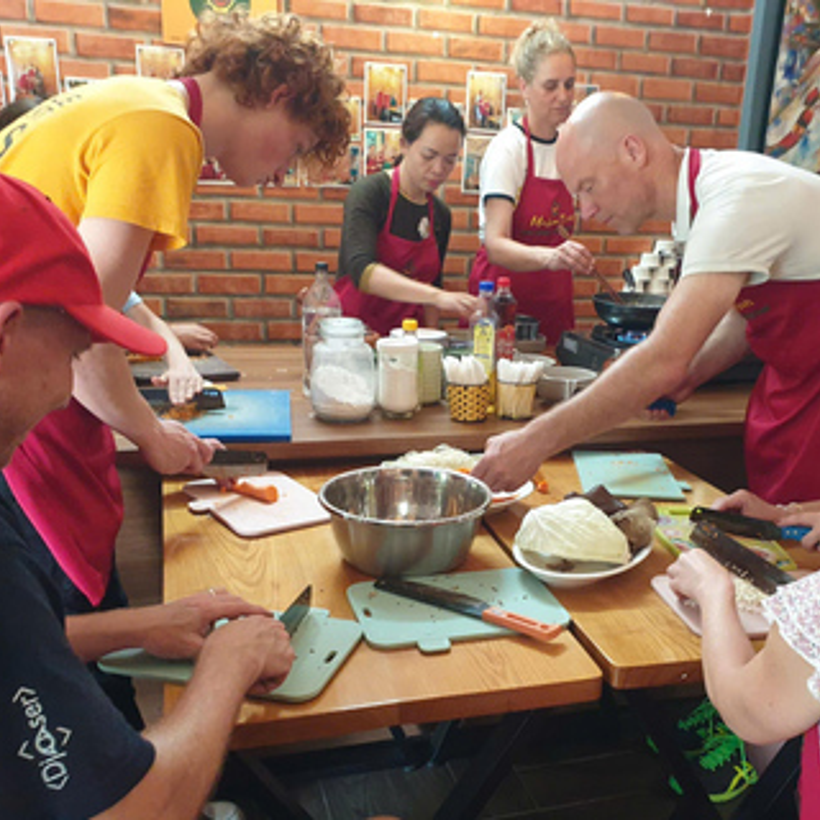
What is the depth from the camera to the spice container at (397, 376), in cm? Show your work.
Edge pixels: (396, 335), (398, 417)
Actual span parallel to the image plane ≈ 20.8 cm
Apparent span = √((398 - 396)² + (417 - 335)²) = 82 px
Focal length ≈ 800 px
Distance from the camera = focal length × actual span / apparent span = 800 × 20.8 / 82 = 202.9 cm
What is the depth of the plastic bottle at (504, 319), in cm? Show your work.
Edge pixels: (505, 276), (505, 359)
Actual span parallel to the image plane ≈ 24.8 cm
Apparent span = 359 - 276 = 83 px
Distance from the camera = focal length × actual span / apparent span = 800 × 24.8 / 83 = 239.0 cm
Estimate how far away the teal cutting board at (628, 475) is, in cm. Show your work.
Edge pixels: (579, 483), (682, 485)
Actual span parallel to the image plane ≈ 24.1 cm
Apparent span = √((682 - 579)² + (485 - 483)²) = 103 px
Distance from the camera = focal length × actual span / apparent span = 800 × 24.1 / 103 = 187.2 cm
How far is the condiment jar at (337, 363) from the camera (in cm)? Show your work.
Edge pixels: (342, 316), (341, 423)
Actual span parallel to the image plane ≈ 26.4 cm
Apparent span = √((342 - 341)² + (423 - 316)²) = 107 px
Distance from the camera = focal length × actual span / apparent span = 800 × 26.4 / 107 = 197.4 cm
